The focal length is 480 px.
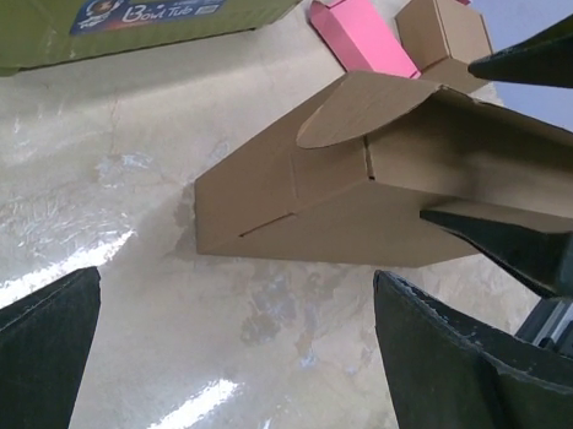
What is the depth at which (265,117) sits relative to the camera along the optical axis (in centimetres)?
45.0

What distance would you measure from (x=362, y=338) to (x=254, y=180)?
21.0 cm

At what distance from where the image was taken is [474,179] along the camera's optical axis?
0.917ft

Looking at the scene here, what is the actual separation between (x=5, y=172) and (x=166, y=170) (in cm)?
11.3

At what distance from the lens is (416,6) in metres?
0.610

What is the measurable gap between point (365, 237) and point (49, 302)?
0.261m

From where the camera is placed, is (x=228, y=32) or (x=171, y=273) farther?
(x=228, y=32)

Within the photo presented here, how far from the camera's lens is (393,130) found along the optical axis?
24.4 centimetres

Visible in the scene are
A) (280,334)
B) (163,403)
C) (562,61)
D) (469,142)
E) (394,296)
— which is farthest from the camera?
(280,334)

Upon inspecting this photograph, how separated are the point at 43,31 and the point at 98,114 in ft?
0.289

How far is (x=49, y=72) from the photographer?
33.6 cm

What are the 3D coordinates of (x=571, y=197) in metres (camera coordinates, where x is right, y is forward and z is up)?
(0.204, 0.352, 0.012)

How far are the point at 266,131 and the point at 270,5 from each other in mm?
167

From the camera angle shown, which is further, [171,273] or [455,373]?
[171,273]

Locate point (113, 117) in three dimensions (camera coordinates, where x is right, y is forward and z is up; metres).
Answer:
(-0.132, 0.356, 0.075)

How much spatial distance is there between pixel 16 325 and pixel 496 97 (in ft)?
2.576

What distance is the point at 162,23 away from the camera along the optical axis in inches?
13.05

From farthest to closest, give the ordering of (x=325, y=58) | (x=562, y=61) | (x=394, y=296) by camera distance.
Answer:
(x=325, y=58)
(x=562, y=61)
(x=394, y=296)

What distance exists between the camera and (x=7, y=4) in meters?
0.236

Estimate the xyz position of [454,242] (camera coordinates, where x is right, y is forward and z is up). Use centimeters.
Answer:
(13.2, 38.6, -2.2)

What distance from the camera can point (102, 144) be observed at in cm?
34.4

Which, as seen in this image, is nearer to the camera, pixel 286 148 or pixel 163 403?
pixel 286 148

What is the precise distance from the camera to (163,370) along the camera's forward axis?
324 millimetres
